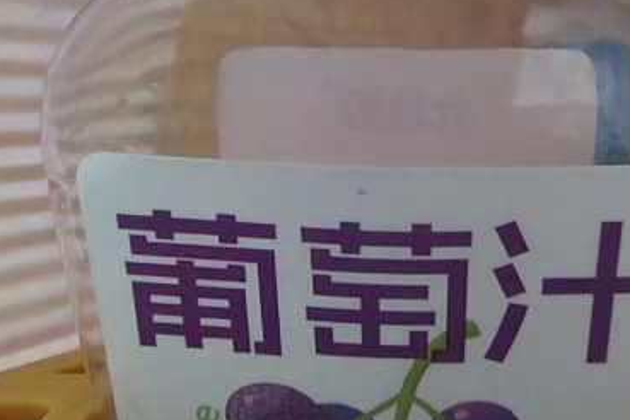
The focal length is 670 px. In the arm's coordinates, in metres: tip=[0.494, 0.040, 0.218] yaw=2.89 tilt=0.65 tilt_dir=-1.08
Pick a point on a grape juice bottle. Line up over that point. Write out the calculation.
Grape juice bottle: pixel (385, 229)
Where the gripper would land: (403, 364)
Gap right in the image ≈ 0.016 m, after correcting for the viewing angle (in raw pixels, the point is left of the landing spot)
Gap up in the image ≈ 0.025 m
Image right, in the arm's axes = (cos(yaw), sin(yaw)) = (cos(2.89), sin(2.89)) = (-0.969, 0.249)
Image up, in the arm's axes = (-sin(yaw), cos(yaw)) = (-0.249, -0.969)
Move = gap right × image right + gap up × image up = 0.016 × (-0.969, 0.249) + 0.025 × (-0.249, -0.969) = (-0.022, -0.020) m
Target = tip + move = (0.494, 0.040) + (-0.022, -0.020) = (0.472, 0.020) m
Length of the move = √((-0.022)² + (-0.020)²) = 0.030 m
Lined up before the move (within 0.02 m)? 0.030 ≥ 0.02, so no
